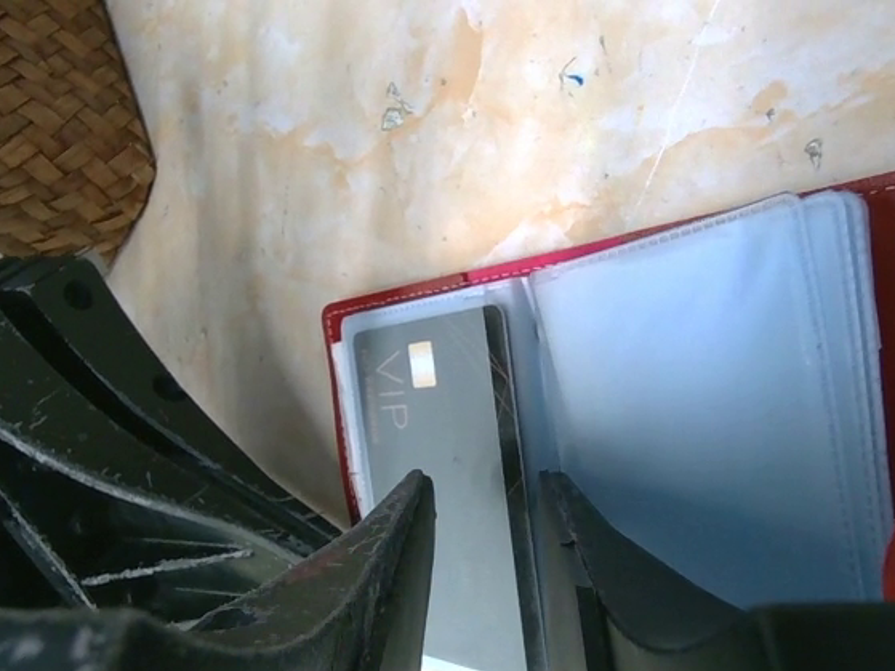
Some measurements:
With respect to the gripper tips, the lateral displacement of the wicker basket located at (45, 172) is 6 in to the left.
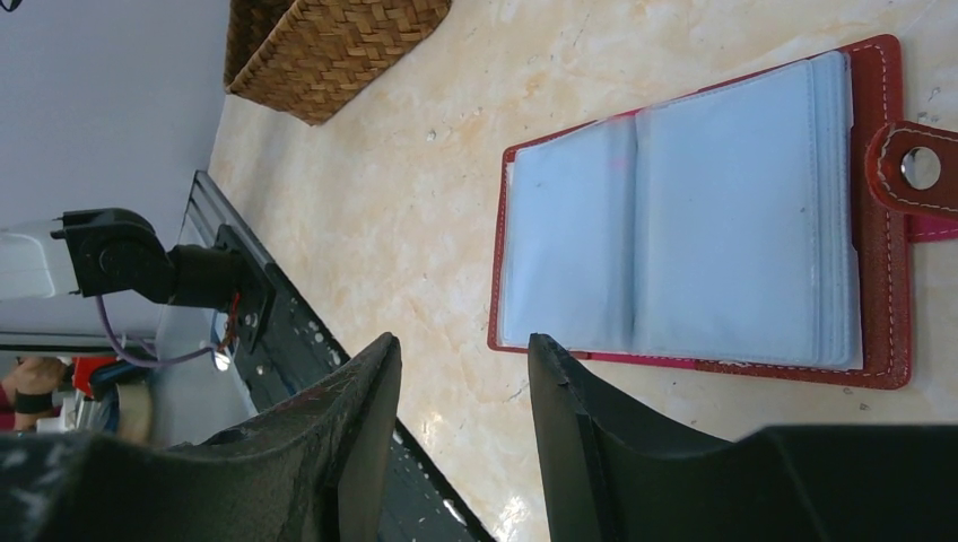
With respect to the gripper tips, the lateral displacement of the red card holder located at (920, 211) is 4 in to the right.
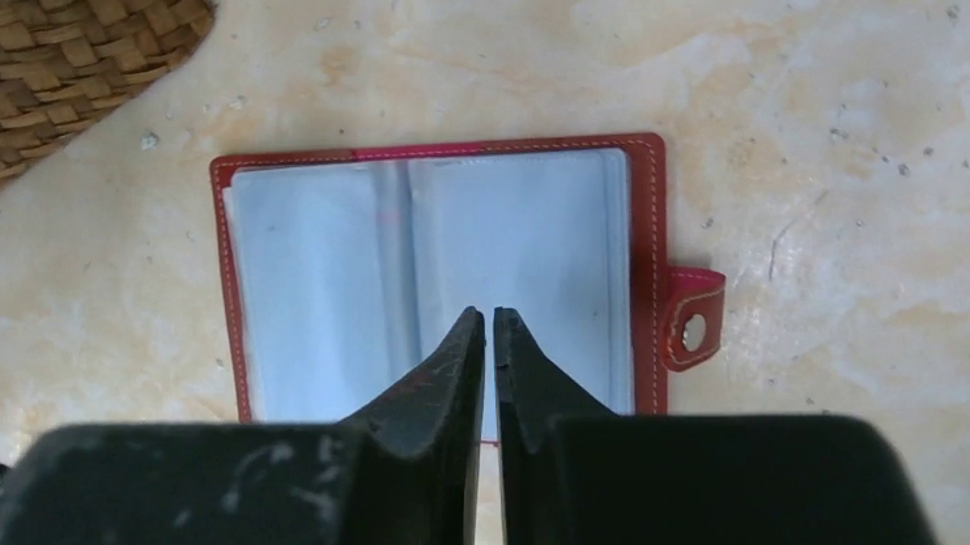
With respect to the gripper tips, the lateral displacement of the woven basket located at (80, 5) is 5 in to the left.
